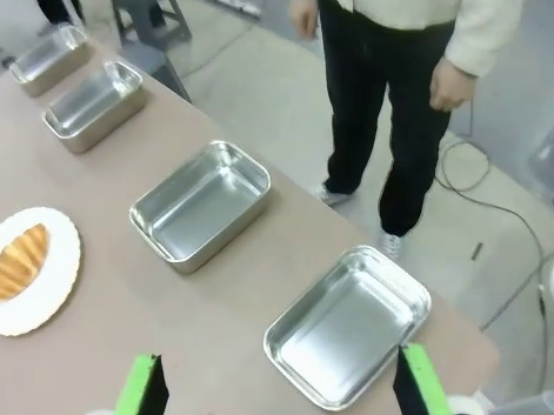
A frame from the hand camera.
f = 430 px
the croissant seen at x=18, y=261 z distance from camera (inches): 22.1
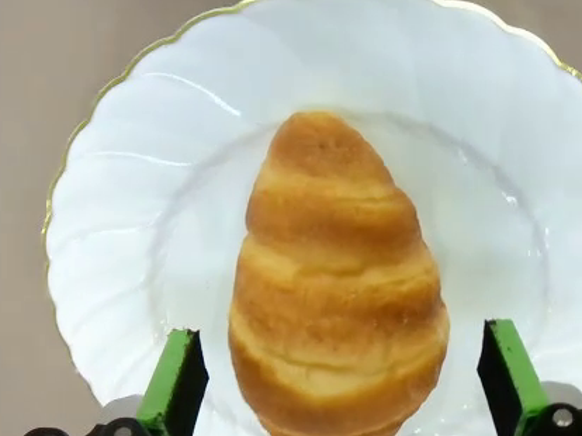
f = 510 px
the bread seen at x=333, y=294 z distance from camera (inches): 5.3
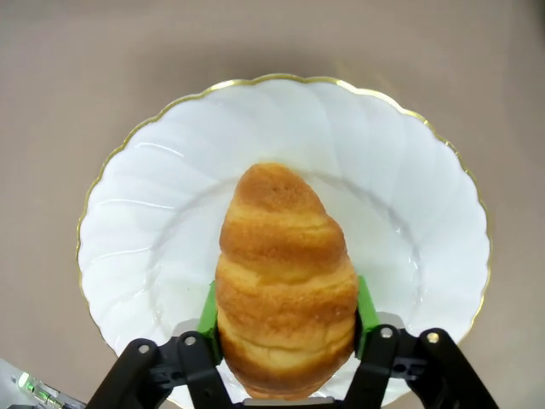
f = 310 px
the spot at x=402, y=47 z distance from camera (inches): 4.5
